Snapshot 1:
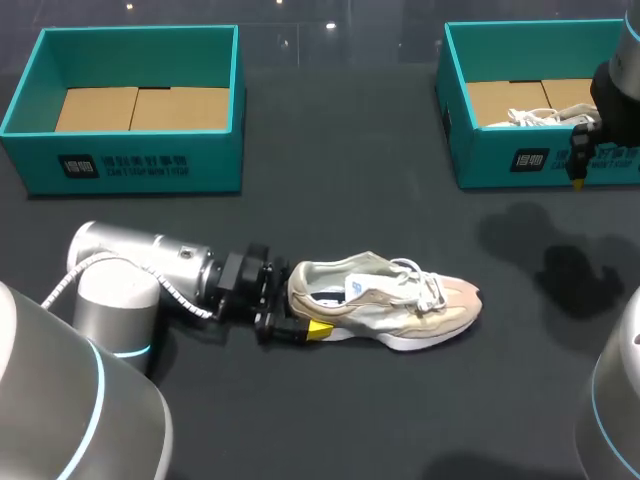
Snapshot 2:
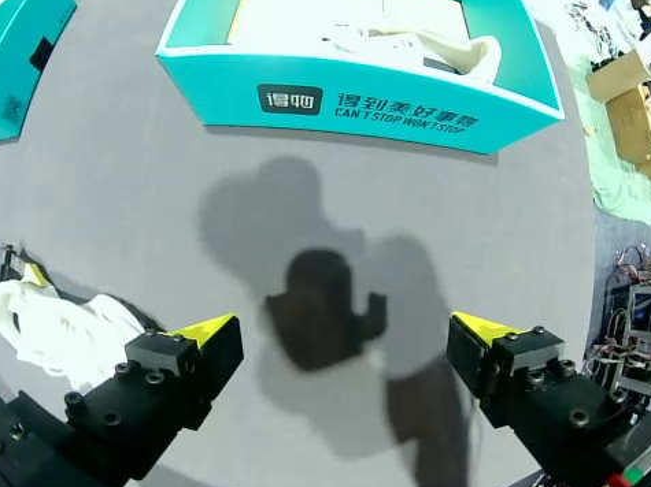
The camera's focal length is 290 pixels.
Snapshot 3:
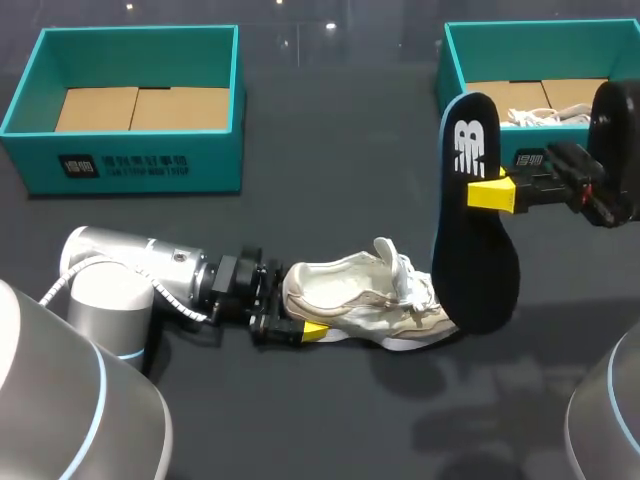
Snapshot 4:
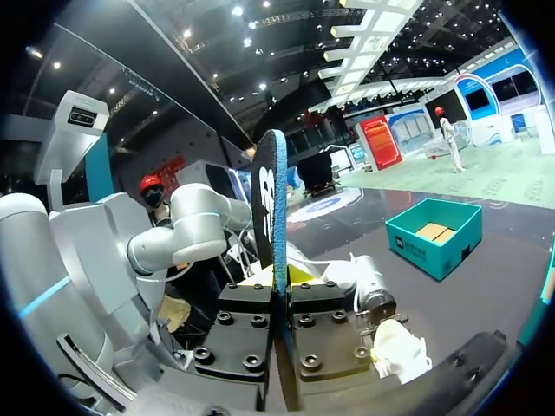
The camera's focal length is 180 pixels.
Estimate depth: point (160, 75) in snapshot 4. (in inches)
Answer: 144.3 in
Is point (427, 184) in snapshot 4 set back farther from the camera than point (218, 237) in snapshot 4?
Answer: Yes
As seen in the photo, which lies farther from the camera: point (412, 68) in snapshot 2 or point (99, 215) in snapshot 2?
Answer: Point (99, 215) in snapshot 2
